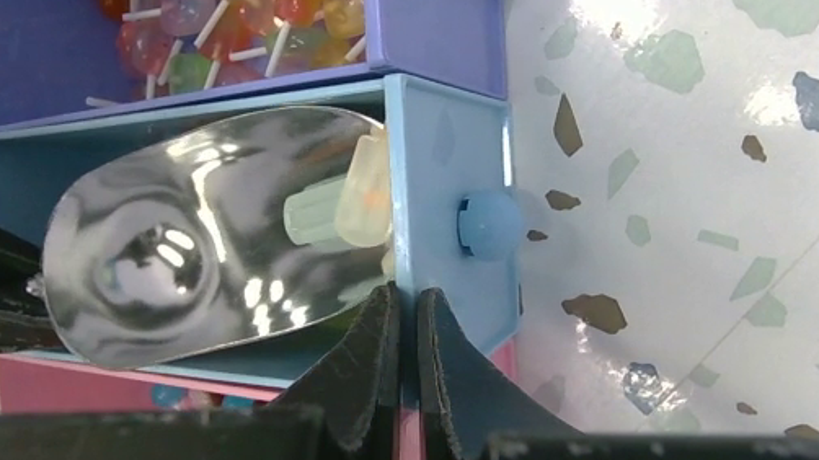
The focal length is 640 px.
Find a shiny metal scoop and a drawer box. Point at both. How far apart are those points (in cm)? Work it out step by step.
Shiny metal scoop: pixel (177, 258), depth ≈ 17.5 cm
Drawer box: pixel (41, 44), depth ≈ 22.6 cm
Offset in the image plane ≈ 10.0 cm
Depth offset = 22.6 - 17.5 = 5.1 cm
Distance = √(offset in the image plane² + depth offset²) = √(10.0² + 5.1²) = 11.2 cm
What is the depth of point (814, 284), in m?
0.168
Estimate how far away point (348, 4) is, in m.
0.200
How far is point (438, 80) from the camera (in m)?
0.152
